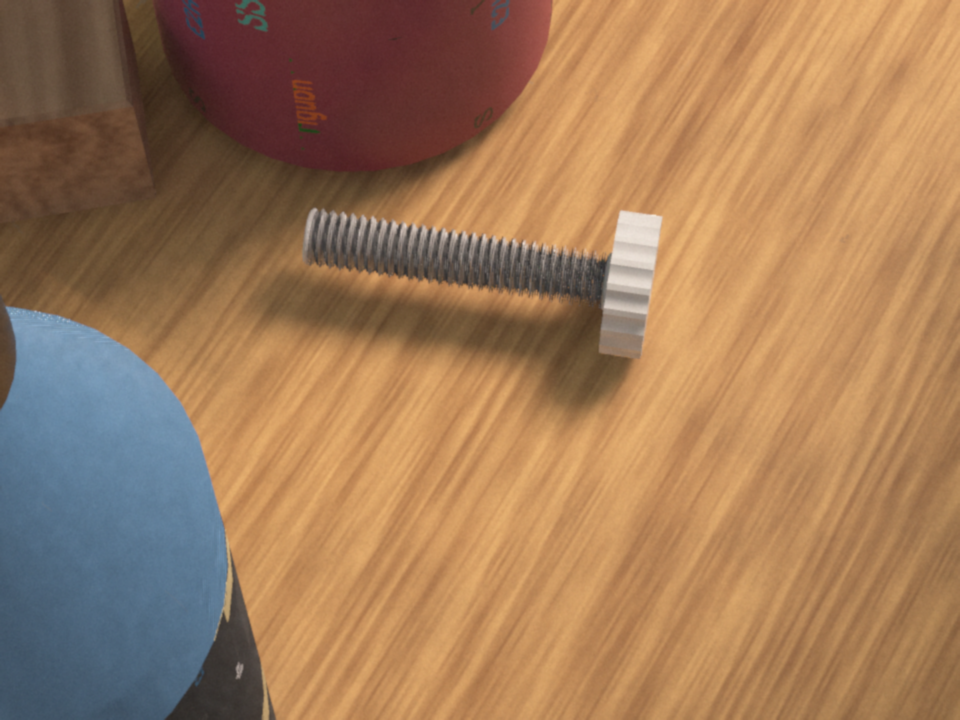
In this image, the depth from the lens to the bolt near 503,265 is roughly 17.7 inches.
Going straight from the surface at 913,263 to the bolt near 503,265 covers 3.5 inches.
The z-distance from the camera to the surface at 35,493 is 10.5 inches.
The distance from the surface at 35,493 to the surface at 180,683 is 1.9 inches.
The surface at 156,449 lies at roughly 11.4 inches from the camera.
